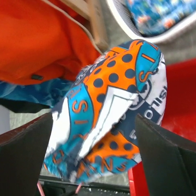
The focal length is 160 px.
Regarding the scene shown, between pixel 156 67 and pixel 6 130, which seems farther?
pixel 6 130

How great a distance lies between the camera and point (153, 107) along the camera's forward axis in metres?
0.193

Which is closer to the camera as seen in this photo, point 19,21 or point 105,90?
point 105,90

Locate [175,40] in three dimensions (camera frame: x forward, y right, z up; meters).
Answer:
(0.387, 0.190, 0.141)

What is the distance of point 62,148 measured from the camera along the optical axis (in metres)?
0.202

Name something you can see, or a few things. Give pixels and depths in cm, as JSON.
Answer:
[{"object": "shorts", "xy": [111, 102], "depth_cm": 18.1}]

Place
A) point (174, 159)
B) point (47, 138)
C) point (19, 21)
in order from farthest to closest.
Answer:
point (19, 21), point (47, 138), point (174, 159)

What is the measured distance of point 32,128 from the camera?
0.345 ft

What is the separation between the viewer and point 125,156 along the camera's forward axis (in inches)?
7.70

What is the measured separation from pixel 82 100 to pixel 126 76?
0.193ft

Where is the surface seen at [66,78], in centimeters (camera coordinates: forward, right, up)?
(55.4, -10.9, 6.8)

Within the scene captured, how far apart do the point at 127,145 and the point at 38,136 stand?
113 millimetres

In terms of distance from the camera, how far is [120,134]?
191mm

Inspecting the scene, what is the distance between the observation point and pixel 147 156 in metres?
0.110

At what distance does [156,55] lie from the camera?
0.611 feet

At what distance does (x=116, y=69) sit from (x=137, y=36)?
0.689ft

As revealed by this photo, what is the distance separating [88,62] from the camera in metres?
0.486

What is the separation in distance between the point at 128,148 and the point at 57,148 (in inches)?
3.50
